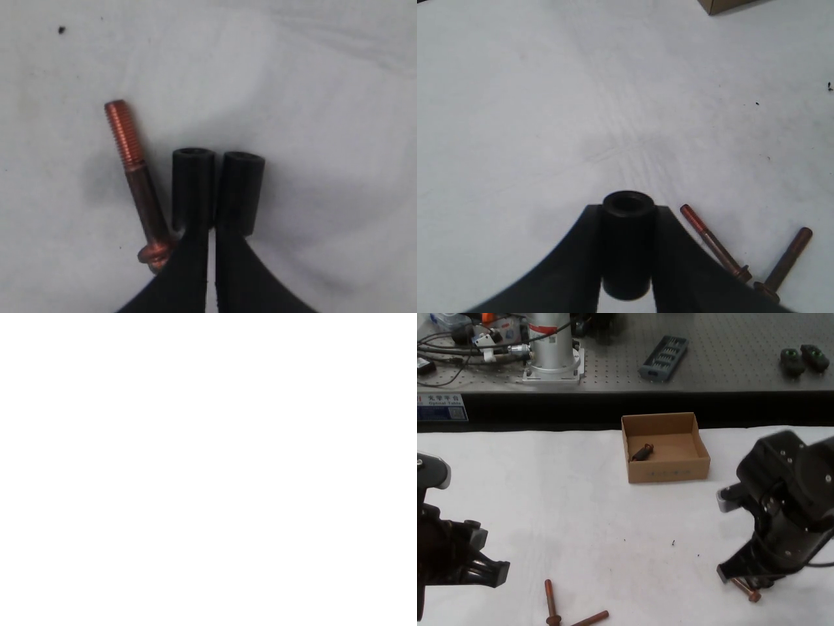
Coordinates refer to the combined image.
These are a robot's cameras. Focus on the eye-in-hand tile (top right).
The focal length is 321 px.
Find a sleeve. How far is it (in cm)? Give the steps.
Pixel: (626, 251)
Opposite edges: (625, 300), (630, 191)
Size in pixels = √((630 - 625)² + (300 - 191)²) = 109 px
Real size ≈ 3.7 cm
Distance from the camera = focal length · real size / size in pixels = 321 · 3.7 / 109 = 10.9 cm
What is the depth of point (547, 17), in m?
0.403
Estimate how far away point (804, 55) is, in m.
0.361
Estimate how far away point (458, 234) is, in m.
0.280
